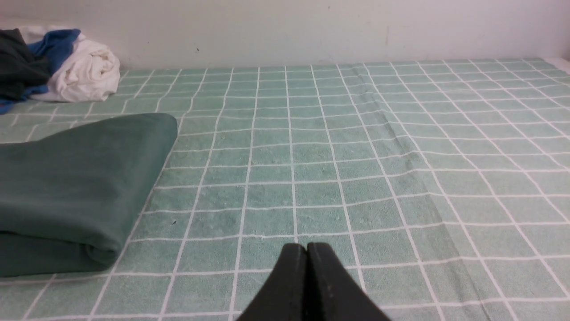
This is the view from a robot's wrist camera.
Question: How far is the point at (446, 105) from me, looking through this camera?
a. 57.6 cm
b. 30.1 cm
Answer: a.

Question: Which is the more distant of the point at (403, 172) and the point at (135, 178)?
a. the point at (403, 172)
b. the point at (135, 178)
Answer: a.

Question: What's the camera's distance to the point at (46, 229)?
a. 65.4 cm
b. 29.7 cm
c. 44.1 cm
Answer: b.

